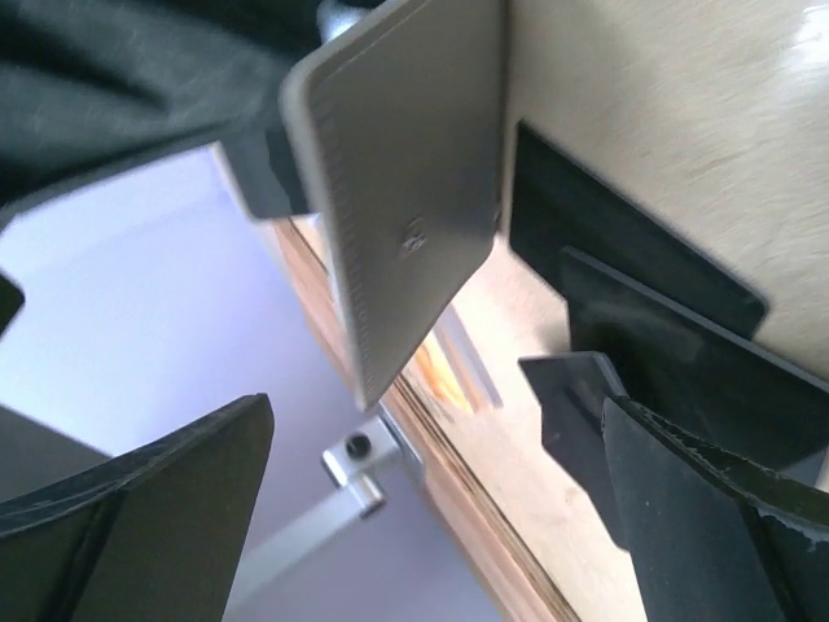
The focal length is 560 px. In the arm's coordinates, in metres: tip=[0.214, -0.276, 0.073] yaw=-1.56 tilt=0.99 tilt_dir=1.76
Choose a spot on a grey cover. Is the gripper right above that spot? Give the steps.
Grey cover: at (393, 96)
Where the gripper would land: (604, 305)
Gap right in the image: about -0.034 m
Gap up in the image: about 0.068 m
Image right, in the arm's axes = (cos(yaw), sin(yaw)) = (cos(-1.56), sin(-1.56)) = (0.011, -1.000)
Image up, in the arm's axes = (-sin(yaw), cos(yaw)) = (1.000, 0.011)
Move = gap right * image right + gap up * image up = -0.034 * (0.011, -1.000) + 0.068 * (1.000, 0.011) = (0.068, 0.035) m
Target = tip + move = (0.214, -0.276) + (0.068, 0.035) = (0.282, -0.241) m
Length of the move = sqrt(0.068^2 + 0.035^2) = 0.076 m
Lined up (within 0.02 m)? 0.076 >= 0.02, so no
